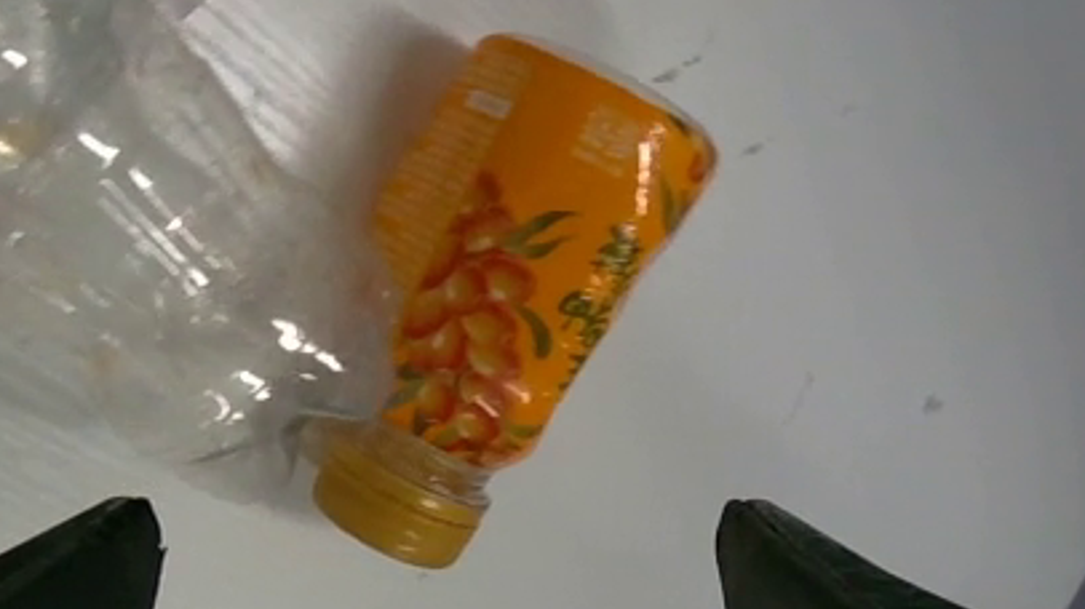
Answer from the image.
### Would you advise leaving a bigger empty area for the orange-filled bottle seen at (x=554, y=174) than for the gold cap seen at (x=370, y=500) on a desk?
yes

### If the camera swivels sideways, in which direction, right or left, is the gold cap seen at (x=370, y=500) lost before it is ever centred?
right

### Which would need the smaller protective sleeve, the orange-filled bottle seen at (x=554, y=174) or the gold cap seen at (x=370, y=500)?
the gold cap

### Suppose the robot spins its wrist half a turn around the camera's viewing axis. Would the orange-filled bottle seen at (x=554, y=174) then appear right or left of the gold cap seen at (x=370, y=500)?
left

